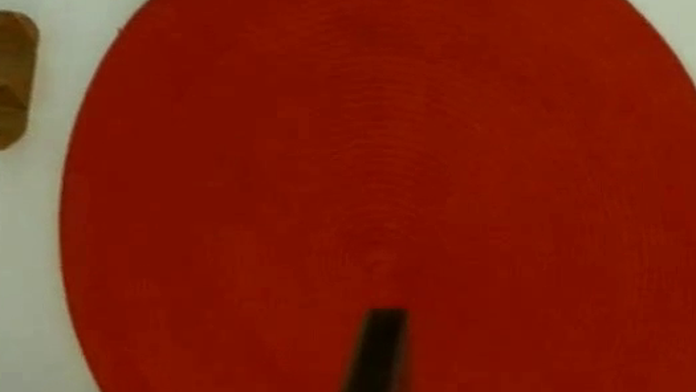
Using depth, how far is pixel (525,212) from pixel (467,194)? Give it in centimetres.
3.2
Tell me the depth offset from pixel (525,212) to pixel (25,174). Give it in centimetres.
8.4
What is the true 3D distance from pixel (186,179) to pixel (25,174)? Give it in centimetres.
9.7
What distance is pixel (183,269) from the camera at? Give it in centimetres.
55.5
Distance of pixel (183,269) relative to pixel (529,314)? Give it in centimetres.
19.3
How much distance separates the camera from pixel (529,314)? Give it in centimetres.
50.1
